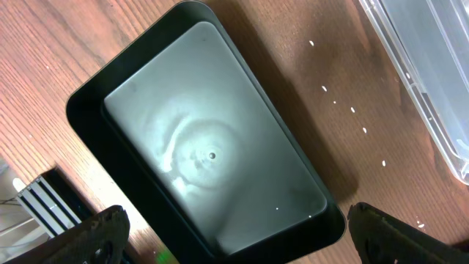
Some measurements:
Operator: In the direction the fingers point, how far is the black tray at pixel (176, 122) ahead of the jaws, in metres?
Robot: 0.177
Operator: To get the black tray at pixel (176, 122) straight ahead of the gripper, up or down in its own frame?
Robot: down
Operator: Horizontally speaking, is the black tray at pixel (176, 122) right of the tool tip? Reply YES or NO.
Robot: NO
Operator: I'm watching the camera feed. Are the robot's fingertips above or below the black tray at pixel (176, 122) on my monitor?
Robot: below
